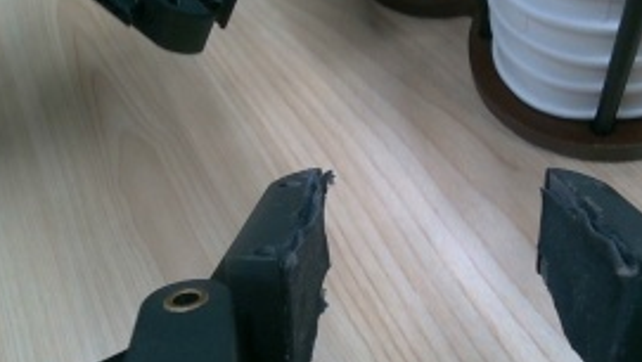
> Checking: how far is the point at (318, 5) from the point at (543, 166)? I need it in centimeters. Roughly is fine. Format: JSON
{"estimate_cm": 15}
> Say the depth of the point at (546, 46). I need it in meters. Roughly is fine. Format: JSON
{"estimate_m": 0.15}
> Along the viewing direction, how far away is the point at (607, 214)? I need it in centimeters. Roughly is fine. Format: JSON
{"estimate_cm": 8}
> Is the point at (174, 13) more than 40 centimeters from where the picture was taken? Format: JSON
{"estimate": false}
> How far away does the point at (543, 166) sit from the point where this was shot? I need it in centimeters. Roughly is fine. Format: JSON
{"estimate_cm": 18}
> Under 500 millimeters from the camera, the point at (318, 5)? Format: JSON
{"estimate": true}
